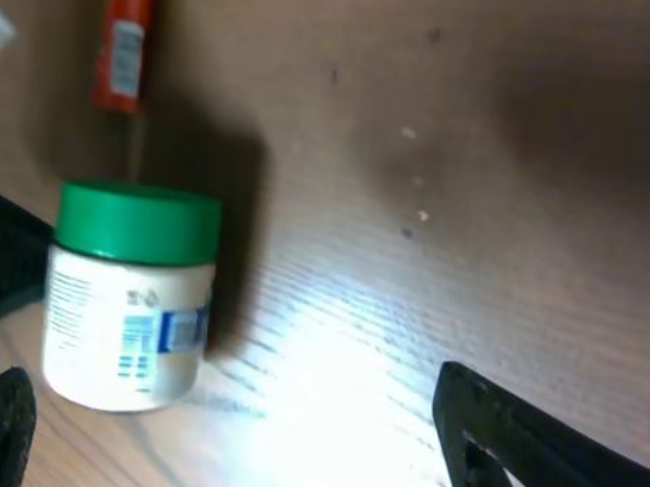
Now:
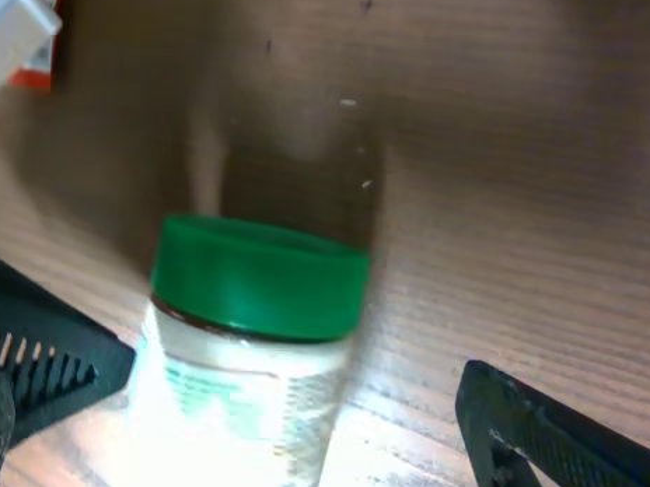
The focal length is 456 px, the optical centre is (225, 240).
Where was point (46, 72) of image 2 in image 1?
[133, 97]
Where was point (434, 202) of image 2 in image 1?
[492, 238]
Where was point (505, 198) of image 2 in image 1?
[569, 239]
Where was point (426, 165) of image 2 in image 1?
[486, 201]
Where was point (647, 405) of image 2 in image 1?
out of view
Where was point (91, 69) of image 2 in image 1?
[172, 93]
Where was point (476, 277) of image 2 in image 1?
[532, 318]
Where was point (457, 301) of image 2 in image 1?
[509, 339]
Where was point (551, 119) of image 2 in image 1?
[629, 161]
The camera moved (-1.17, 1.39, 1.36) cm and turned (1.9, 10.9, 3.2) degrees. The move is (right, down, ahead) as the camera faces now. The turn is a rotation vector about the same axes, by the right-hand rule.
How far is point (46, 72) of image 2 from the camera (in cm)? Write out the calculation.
In image 1: (133, 97)
Lens distortion: small
Without the rotation = (133, 97) rotated by (-1.9, -10.9, -3.2) degrees = (31, 113)
Disparity in y = 113 − 72 = 41 px
Pixels from centre = 113 − 240 = -127 px
Depth = (focal length × move down − pixels from centre × move ahead) / disparity = (456 × 1.39 − (-127) × 1.36) / 41 = (633.84 − (-172.72)) / 41 = 806.56 / 41 = 19.7 cm
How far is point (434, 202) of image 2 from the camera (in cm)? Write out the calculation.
In image 1: (492, 238)
Lens distortion: small
Without the rotation = (492, 238) rotated by (-1.9, -10.9, -3.2) degrees = (386, 241)
Disparity in x = 386 − 434 = -48 px
Pixels from centre = 386 − 225 = 161 px
Depth = (focal length × move right − pixels from centre × move ahead) / disparity = (456 × (-1.17) − 161 × 1.36) / (-48) = (-533.52 − 218.96) / (-48) = -752.48 / (-48) = 15.7 cm
